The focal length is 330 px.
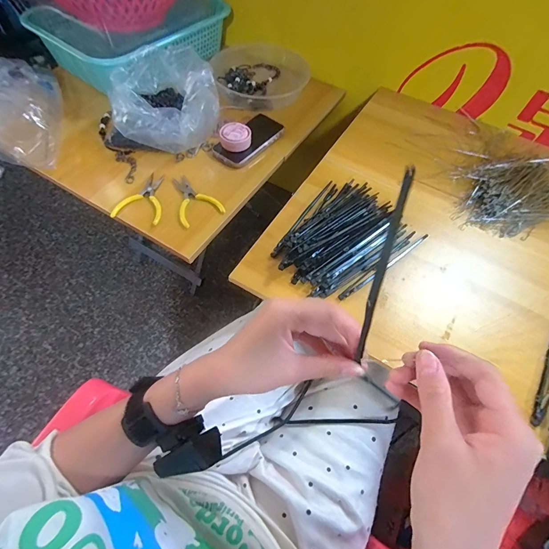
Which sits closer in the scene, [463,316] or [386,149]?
[463,316]

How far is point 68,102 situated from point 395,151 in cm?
67.9

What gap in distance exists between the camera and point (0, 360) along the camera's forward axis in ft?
2.905

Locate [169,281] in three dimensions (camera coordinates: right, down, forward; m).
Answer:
(-0.333, 0.022, 1.034)

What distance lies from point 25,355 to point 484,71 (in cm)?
128.0

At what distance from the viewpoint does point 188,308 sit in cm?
99.6

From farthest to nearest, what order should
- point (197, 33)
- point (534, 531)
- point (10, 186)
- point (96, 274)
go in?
point (10, 186), point (96, 274), point (197, 33), point (534, 531)

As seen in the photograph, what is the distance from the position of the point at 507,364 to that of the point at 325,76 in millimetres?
726

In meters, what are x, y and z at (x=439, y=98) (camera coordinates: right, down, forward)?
(0.350, -0.373, 0.689)

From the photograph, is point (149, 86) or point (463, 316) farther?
point (149, 86)

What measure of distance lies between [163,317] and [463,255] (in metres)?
0.807

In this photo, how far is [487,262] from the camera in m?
0.495

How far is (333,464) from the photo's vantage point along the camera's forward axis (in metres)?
0.412

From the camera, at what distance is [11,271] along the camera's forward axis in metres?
1.021

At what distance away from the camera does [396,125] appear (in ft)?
2.138

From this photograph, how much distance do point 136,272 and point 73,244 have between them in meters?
0.253

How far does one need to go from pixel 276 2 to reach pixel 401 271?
25.95 inches

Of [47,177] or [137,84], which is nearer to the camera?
[47,177]

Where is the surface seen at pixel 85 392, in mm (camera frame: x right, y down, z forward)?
(-241, 151, 415)

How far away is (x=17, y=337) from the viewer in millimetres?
919

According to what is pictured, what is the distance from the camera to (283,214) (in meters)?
0.527

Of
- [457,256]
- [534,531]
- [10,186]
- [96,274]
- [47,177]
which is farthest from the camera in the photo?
[10,186]

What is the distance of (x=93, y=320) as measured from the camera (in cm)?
96.0
